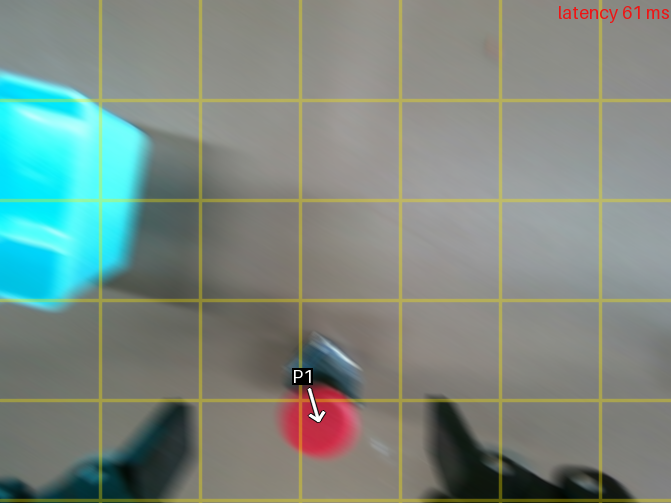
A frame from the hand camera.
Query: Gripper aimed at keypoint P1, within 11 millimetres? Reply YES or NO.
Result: NO
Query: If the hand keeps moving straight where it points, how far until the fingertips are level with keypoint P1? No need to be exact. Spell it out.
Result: forty millimetres
